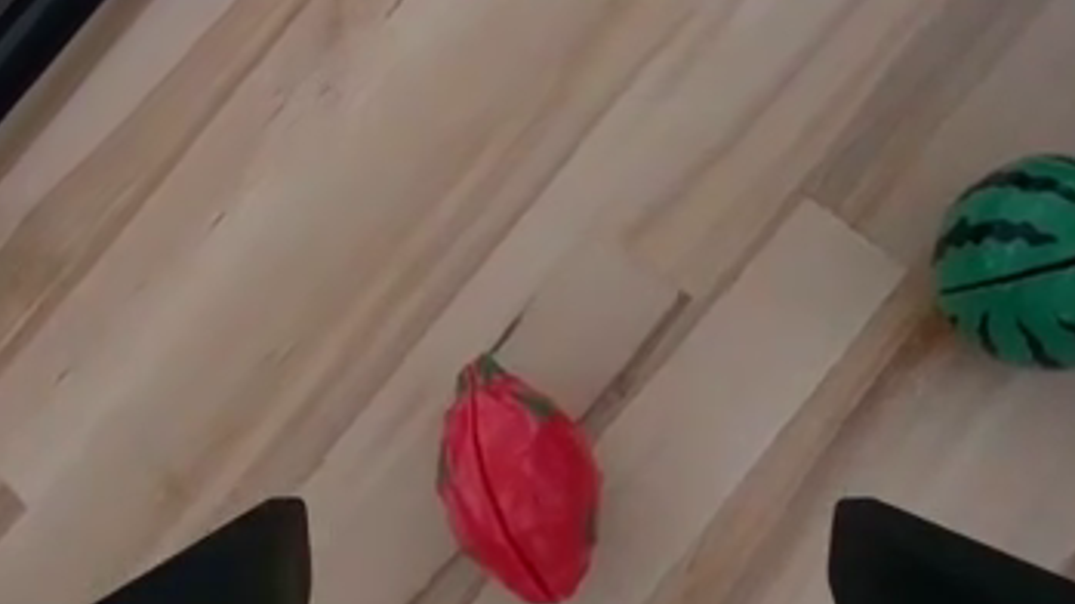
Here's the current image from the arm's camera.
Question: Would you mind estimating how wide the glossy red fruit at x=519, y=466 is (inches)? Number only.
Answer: 1.8

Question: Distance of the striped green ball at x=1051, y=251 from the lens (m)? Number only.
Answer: 0.272

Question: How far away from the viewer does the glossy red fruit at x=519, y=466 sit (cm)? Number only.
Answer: 29.0

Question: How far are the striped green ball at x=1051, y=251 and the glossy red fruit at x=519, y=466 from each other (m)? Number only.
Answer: 0.159

